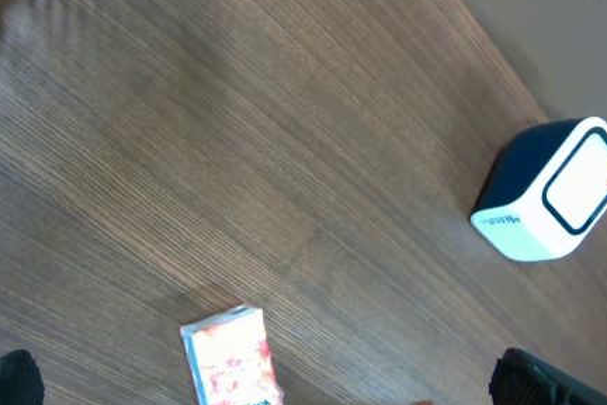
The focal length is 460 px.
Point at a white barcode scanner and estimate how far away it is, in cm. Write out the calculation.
Position in the image: (564, 168)
Edge pixels: (509, 142), (590, 227)
Apparent size = √((590 − 509)² + (227 − 142)²) = 117 px
Real size ≈ 10.7 cm
Distance = focal length × real size / apparent size = 460 × 10.7 / 117 = 42.1 cm
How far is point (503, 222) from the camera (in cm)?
41.5
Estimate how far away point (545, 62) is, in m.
0.471
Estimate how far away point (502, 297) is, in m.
0.460
